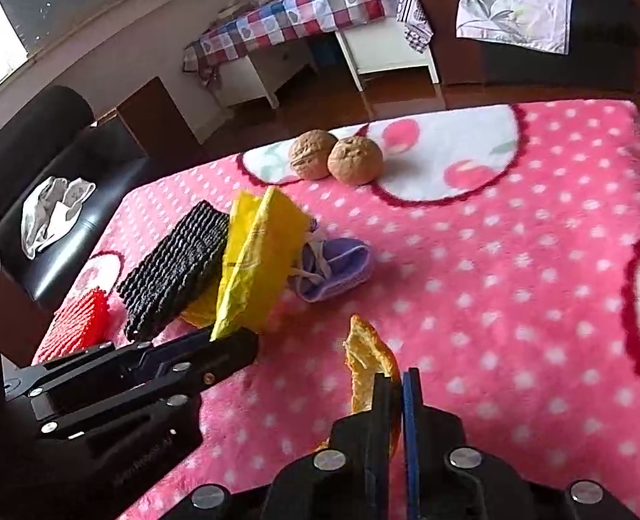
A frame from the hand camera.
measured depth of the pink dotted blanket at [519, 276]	6.5 inches
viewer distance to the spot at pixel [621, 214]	6.0 inches
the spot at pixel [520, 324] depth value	5.9 inches
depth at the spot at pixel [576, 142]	7.8 inches
